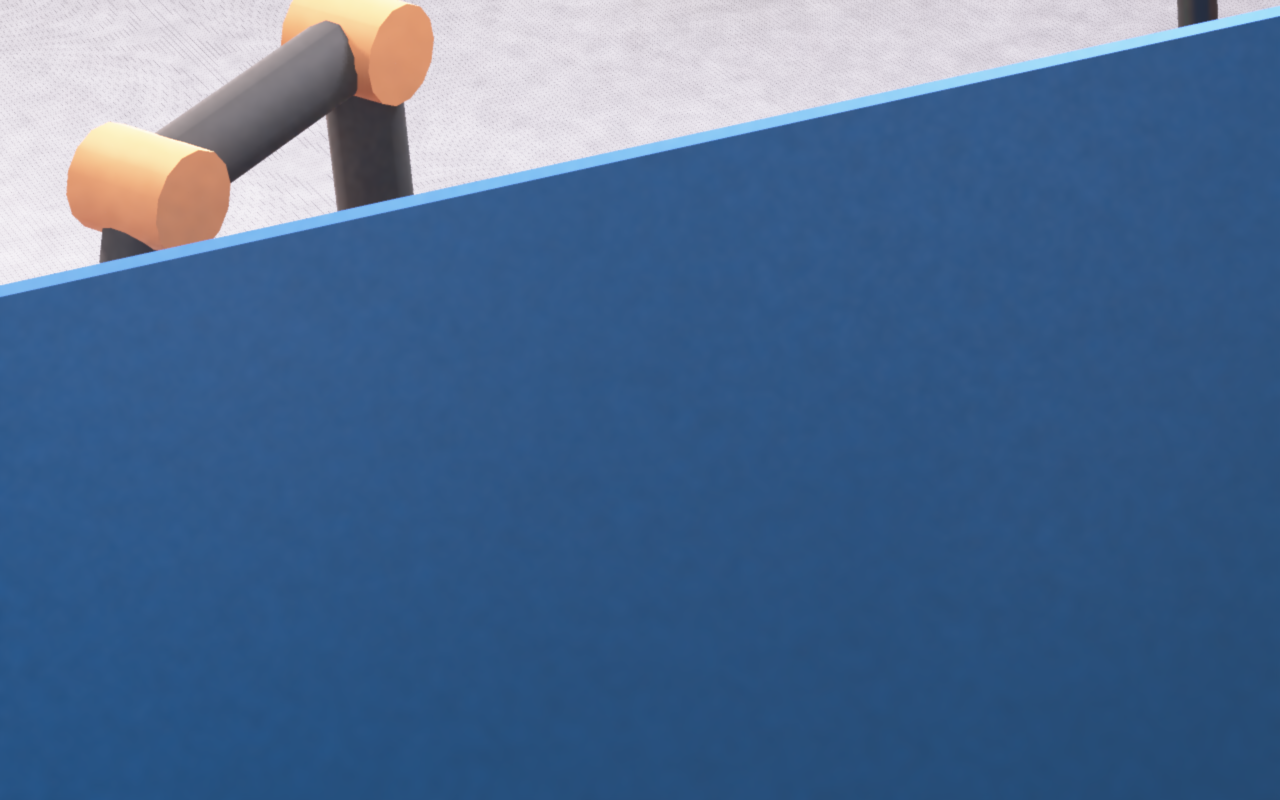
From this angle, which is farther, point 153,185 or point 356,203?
point 356,203

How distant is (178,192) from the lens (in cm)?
301.1

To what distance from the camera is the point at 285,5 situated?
6.49m

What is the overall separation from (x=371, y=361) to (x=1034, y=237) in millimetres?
665

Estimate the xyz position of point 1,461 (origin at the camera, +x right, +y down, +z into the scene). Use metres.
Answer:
(-0.518, 0.050, 2.776)

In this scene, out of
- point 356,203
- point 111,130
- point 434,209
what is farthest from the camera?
point 356,203

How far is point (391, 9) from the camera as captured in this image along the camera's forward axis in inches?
126.22

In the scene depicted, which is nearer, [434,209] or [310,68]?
[434,209]

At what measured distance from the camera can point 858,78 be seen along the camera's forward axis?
20.228 ft

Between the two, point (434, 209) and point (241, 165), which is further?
point (241, 165)

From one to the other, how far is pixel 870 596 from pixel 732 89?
9.674 feet

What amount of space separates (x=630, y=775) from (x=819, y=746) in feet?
0.68

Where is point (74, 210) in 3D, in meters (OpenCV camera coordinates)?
(-0.505, -0.169, 3.059)

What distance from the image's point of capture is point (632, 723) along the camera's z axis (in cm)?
320.7

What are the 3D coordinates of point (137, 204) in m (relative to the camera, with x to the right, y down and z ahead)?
(-0.441, -0.172, 3.006)

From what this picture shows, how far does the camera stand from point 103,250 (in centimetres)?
305.9

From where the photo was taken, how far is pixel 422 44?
3257 millimetres

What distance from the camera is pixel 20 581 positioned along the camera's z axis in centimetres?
283.4

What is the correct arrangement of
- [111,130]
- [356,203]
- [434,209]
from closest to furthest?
[434,209] → [111,130] → [356,203]

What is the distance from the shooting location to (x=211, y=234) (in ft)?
10.06

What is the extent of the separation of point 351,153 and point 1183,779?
1.10 m

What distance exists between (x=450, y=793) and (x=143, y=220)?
1.959 feet

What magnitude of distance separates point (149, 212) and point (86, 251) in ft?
8.60
